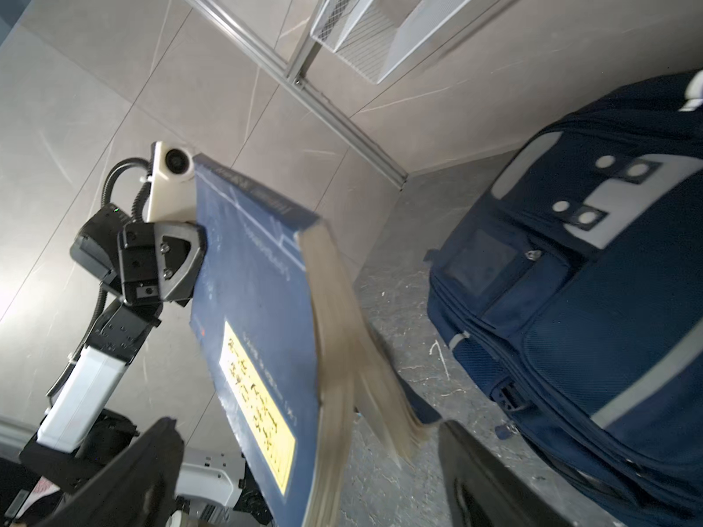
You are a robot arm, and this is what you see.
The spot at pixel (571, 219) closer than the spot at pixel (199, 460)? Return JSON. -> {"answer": true}
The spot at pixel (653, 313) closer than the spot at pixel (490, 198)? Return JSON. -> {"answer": true}
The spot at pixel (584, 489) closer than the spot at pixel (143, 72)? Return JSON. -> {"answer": true}
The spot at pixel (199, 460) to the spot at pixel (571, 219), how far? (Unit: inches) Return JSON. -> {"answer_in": 25}
